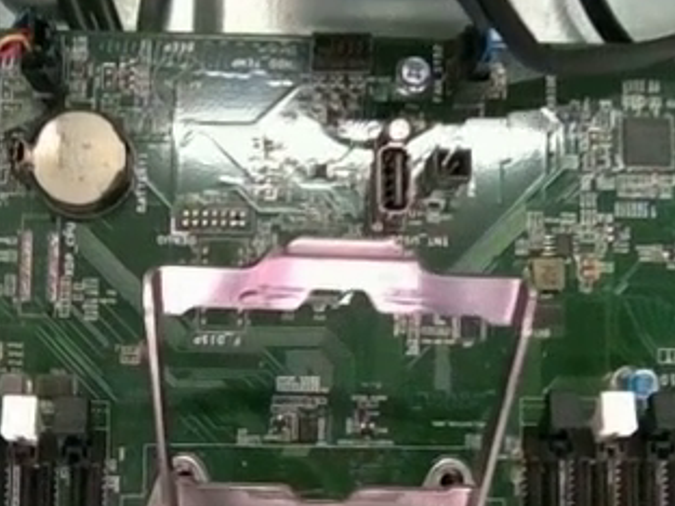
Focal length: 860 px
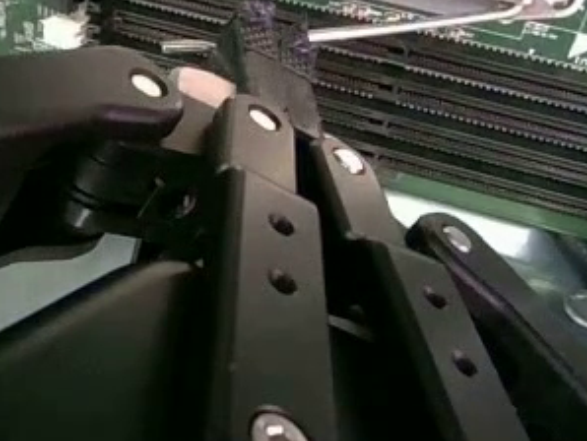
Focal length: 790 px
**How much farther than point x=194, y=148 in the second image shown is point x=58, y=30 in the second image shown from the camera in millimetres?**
around 65 millimeters

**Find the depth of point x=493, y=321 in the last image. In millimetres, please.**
around 113 millimeters

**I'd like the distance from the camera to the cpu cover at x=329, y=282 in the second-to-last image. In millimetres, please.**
around 134 millimeters

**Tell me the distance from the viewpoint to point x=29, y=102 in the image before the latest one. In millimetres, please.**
around 186 millimeters

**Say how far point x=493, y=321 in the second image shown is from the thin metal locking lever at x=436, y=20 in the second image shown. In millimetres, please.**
around 84 millimeters

